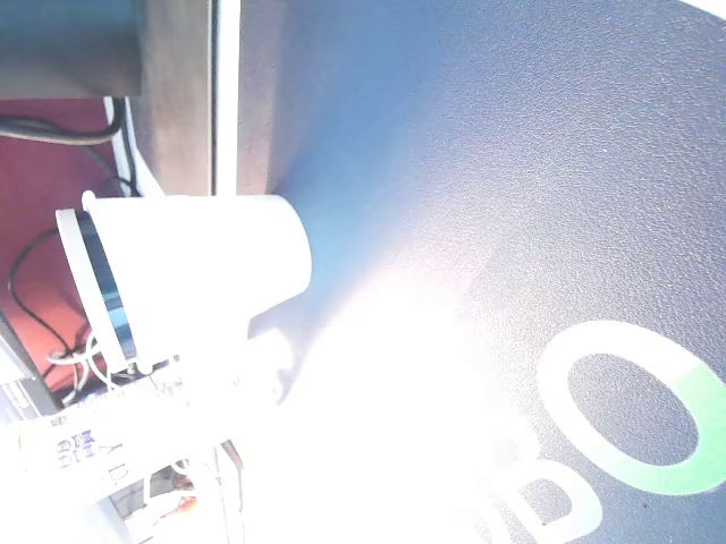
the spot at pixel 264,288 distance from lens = 15.1 cm.
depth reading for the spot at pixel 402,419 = 14.6 cm.
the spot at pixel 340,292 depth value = 15.3 cm.
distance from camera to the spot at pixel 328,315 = 16.6 cm.
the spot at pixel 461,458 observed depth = 12.6 cm.
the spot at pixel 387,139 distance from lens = 11.2 cm.
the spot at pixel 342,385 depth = 17.6 cm.
